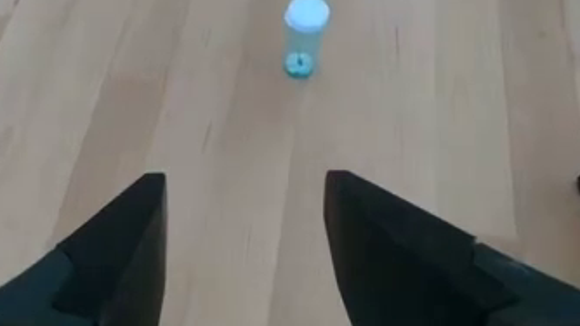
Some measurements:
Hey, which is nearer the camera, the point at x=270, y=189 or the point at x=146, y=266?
the point at x=146, y=266

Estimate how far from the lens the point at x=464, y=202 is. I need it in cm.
38.2 cm

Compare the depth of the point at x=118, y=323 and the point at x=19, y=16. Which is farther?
the point at x=19, y=16

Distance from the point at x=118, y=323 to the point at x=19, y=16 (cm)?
42.3 cm

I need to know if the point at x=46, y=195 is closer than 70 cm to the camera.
yes

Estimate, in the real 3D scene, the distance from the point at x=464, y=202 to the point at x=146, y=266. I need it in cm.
32.8 cm

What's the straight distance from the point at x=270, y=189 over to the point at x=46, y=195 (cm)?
14.7 cm

